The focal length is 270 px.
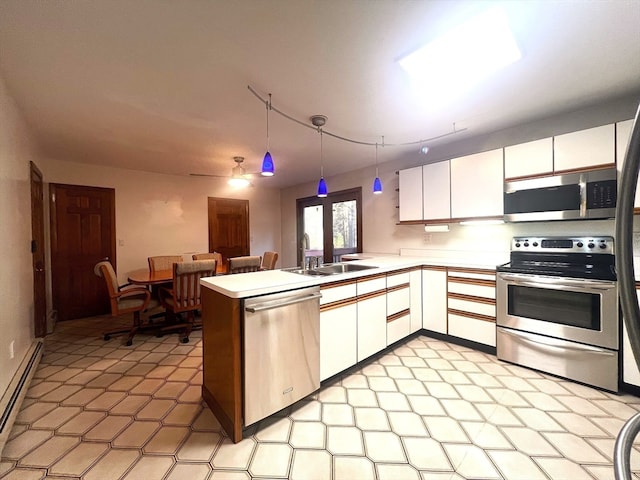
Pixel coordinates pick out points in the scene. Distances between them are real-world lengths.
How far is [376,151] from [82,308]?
4.93 m

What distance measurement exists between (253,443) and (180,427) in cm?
53

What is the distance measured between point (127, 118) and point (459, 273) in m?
3.67

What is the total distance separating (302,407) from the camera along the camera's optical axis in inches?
77.2

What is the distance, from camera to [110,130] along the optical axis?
2.85m

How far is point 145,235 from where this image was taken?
460 cm

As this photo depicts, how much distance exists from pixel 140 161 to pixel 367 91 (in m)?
3.56

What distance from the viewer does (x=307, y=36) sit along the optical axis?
1587mm

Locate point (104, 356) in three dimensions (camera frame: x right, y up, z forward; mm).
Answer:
(-2186, -1182, 2738)

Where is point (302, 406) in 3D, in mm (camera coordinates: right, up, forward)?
(-128, -1218, 1975)

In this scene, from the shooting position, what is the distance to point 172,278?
3266 mm

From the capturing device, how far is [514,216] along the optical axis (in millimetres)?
2668

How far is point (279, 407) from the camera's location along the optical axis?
5.85ft

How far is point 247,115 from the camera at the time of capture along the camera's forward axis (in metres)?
2.53

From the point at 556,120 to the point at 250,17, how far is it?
9.84ft

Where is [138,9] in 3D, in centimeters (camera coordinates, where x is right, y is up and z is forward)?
(-94, 120, 140)

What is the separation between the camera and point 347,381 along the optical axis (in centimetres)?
228

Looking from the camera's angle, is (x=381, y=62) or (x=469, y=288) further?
(x=469, y=288)

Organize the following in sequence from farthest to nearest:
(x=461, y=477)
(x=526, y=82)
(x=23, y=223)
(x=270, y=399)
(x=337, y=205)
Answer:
(x=337, y=205) → (x=23, y=223) → (x=526, y=82) → (x=270, y=399) → (x=461, y=477)

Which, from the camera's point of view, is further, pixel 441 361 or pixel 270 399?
pixel 441 361

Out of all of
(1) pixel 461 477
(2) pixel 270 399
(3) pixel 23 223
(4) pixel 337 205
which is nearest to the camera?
(1) pixel 461 477

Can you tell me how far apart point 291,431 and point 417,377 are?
1.18 meters

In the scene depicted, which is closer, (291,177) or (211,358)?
(211,358)
